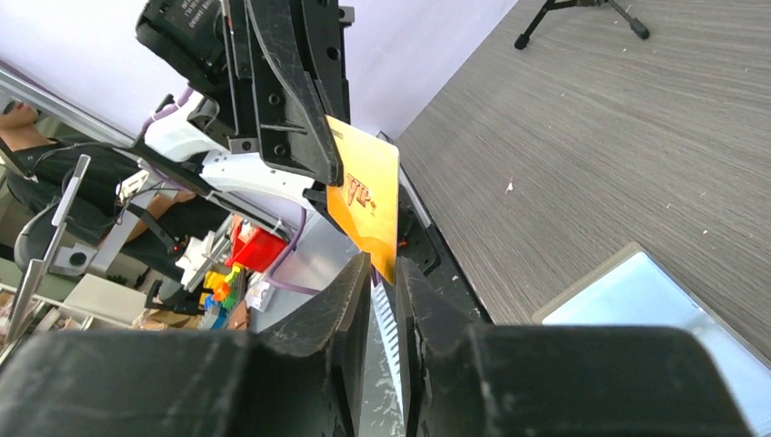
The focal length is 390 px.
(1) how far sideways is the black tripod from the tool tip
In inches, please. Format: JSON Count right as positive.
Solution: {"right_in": 10.4}
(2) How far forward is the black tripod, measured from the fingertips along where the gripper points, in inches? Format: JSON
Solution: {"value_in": 13.1}
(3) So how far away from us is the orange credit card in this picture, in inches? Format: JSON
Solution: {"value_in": 6.6}
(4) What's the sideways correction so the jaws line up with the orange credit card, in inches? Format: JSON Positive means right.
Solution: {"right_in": -0.3}
